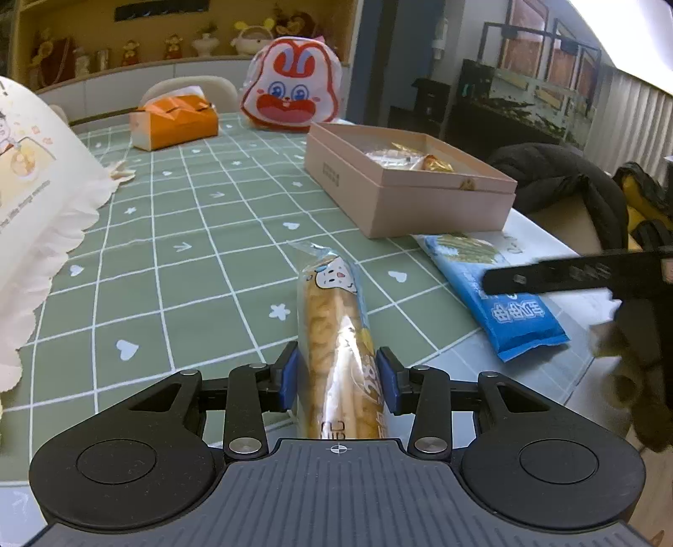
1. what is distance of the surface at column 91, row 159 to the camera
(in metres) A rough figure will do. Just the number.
0.29
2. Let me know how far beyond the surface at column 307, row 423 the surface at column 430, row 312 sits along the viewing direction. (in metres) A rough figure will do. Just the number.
0.11
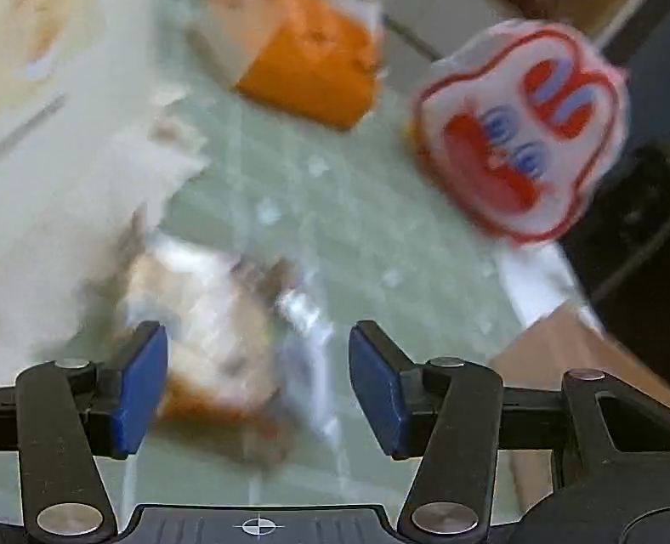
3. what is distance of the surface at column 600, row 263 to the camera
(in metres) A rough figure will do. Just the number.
2.38
